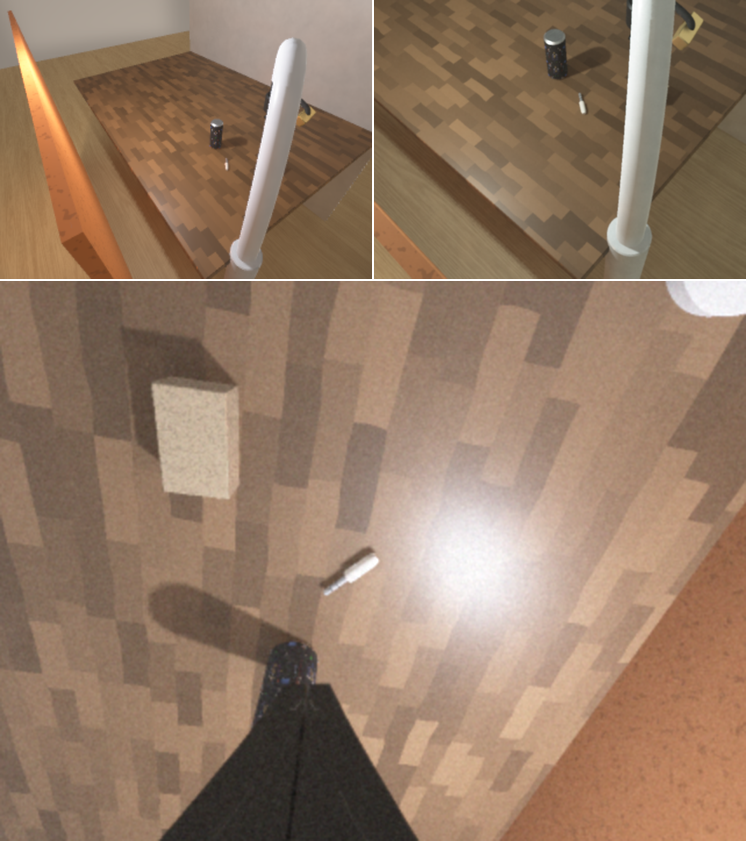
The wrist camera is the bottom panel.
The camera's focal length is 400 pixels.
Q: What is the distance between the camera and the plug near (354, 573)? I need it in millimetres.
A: 376 millimetres
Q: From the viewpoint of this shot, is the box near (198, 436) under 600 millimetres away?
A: yes
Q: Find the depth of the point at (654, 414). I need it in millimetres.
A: 326 millimetres
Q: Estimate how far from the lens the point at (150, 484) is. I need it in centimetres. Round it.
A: 33 centimetres
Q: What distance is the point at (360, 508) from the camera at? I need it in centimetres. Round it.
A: 36 centimetres
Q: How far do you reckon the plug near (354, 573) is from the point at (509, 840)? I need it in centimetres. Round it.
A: 91 centimetres
